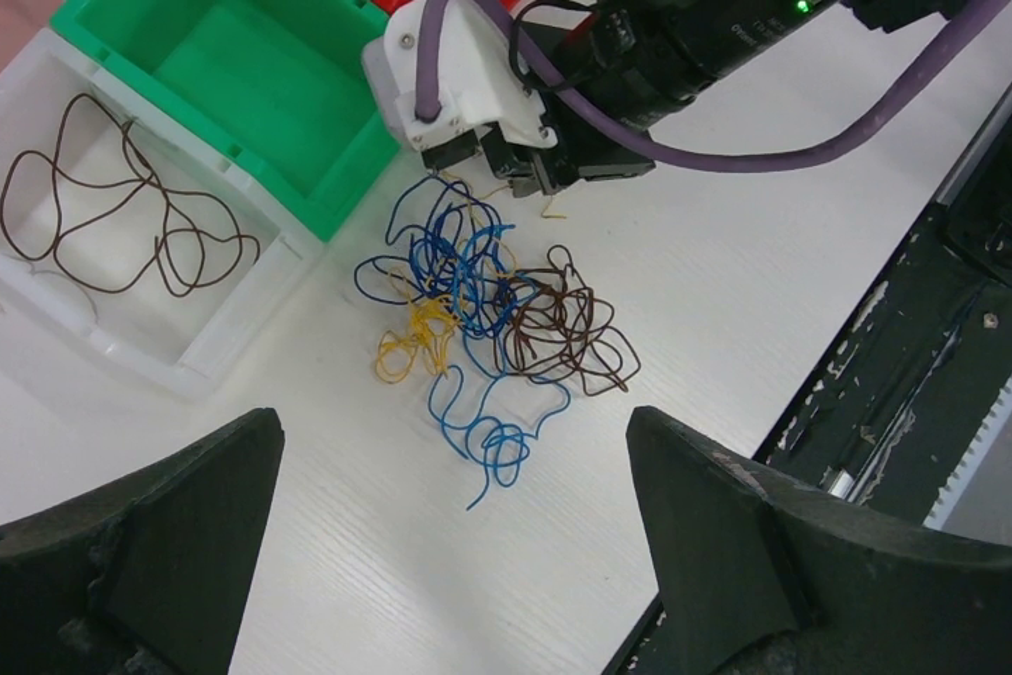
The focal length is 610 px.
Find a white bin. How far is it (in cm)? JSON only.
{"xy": [200, 343], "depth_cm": 34.8}
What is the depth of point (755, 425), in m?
0.42
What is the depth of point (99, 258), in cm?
38.6
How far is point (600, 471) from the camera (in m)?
0.40
